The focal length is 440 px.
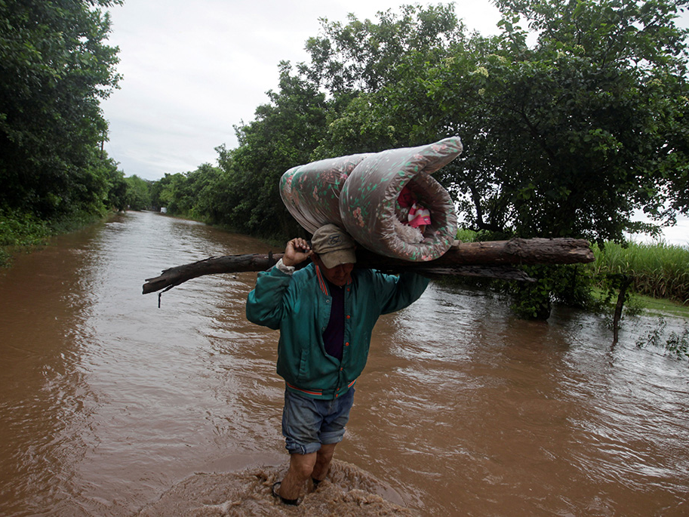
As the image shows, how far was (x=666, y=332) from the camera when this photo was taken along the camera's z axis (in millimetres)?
8100

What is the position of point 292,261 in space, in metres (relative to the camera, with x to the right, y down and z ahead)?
(-0.26, 0.01, 2.16)

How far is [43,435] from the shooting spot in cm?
297

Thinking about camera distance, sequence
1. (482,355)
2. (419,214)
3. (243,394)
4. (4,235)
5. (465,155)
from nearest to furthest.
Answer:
(419,214) → (243,394) → (482,355) → (465,155) → (4,235)

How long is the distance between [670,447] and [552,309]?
629 centimetres

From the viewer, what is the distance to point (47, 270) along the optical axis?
858cm

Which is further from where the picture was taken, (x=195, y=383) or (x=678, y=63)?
(x=678, y=63)

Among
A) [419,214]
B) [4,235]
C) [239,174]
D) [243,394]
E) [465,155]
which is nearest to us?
[419,214]

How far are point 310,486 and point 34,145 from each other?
12227 mm

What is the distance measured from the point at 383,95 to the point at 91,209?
2233 cm

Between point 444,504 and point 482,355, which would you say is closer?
point 444,504

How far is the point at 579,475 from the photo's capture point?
313 cm

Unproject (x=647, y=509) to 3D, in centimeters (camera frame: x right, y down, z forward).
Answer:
(192, 159, 281)

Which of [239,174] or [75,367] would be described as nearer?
[75,367]

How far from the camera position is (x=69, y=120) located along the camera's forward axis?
11.8m

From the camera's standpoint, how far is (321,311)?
2210 mm

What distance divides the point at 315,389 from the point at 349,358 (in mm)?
232

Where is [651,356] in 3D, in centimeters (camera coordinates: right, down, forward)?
(446, 143, 645)

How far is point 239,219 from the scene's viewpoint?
33462mm

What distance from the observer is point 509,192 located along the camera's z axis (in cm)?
773

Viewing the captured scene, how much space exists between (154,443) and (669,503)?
343 cm

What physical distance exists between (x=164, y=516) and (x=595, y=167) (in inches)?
285

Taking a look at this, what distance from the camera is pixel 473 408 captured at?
410 centimetres
